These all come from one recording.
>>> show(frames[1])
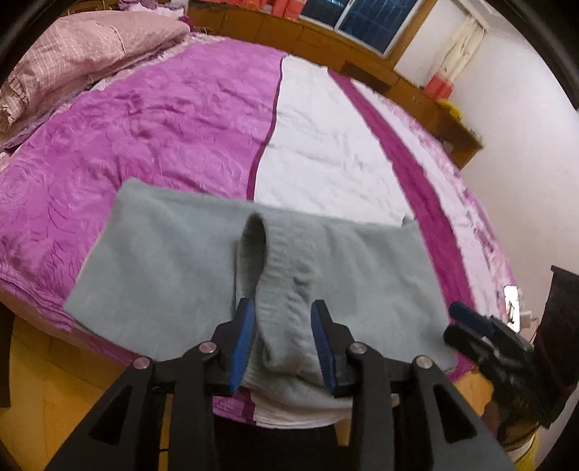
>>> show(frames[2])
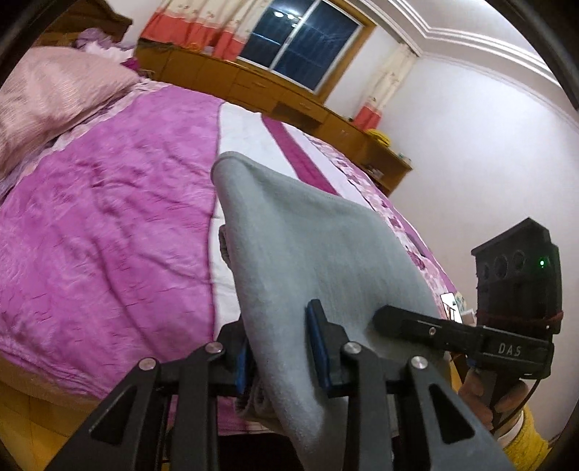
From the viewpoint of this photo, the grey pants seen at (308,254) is 138 mm away.
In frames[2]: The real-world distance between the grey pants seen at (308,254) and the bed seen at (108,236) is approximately 264 mm.
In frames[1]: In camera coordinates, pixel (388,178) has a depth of 414 mm.
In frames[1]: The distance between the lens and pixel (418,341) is 181 mm.
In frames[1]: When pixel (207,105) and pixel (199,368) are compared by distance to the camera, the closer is pixel (199,368).
